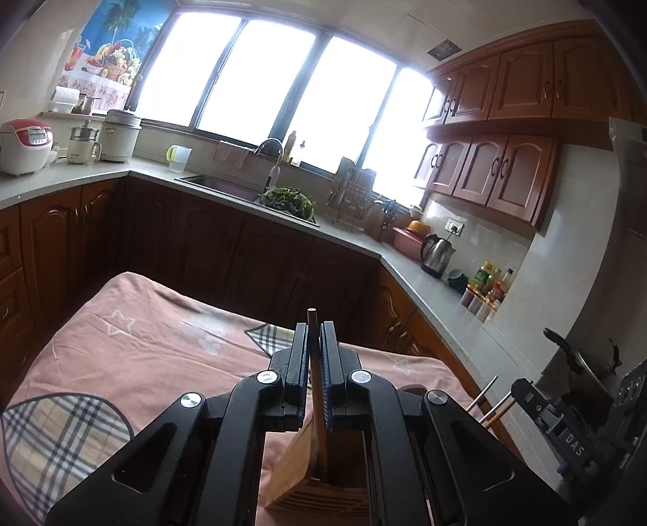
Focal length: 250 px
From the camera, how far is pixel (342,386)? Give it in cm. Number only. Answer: 7.5
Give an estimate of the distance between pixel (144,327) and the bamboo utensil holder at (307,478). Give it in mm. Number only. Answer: 333
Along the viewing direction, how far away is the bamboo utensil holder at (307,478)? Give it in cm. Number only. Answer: 12.0
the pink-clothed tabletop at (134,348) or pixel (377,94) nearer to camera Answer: pink-clothed tabletop at (134,348)
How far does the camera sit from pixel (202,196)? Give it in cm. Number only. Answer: 107.6
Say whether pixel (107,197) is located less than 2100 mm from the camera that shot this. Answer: Yes
